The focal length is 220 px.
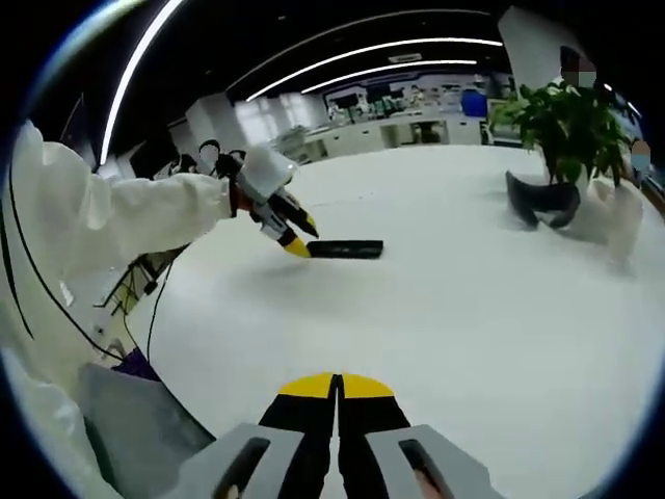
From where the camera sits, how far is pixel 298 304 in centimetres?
32.7

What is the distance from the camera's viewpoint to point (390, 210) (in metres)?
0.460

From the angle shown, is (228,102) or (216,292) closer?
(216,292)

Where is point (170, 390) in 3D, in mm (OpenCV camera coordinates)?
(-277, 210, 249)

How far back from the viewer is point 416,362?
8.11 inches

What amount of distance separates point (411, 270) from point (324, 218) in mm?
280

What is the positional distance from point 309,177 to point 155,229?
745mm

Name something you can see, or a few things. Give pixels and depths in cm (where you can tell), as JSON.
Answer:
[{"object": "remote control", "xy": [345, 248], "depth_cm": 37.7}, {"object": "white sleeve", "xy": [135, 213]}]

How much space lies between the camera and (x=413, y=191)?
1.634ft

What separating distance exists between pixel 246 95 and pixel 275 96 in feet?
2.374

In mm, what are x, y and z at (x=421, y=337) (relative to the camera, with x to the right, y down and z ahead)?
(98, 80, 226)

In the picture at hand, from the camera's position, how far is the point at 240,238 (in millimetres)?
601

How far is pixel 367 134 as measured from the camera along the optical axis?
2190mm

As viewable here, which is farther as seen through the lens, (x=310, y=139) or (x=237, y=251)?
(x=310, y=139)

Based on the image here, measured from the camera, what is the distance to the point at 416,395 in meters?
0.178

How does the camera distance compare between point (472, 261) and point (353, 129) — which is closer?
point (472, 261)

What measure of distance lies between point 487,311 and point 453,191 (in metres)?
0.347

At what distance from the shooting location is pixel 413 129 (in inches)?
92.67
